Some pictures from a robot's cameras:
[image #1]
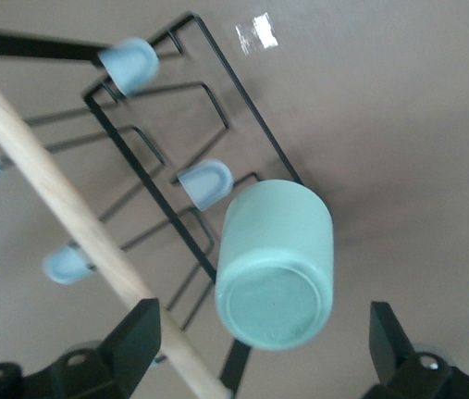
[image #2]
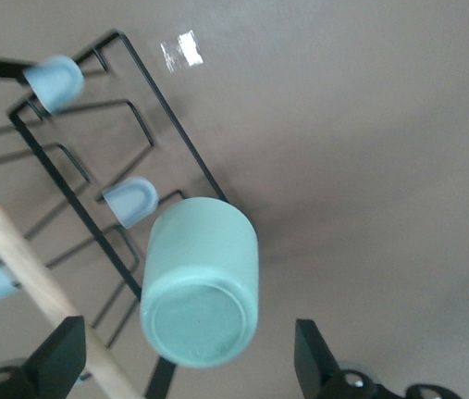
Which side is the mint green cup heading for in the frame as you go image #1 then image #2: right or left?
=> left
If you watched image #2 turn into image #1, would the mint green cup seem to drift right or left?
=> right
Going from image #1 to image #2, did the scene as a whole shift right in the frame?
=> no
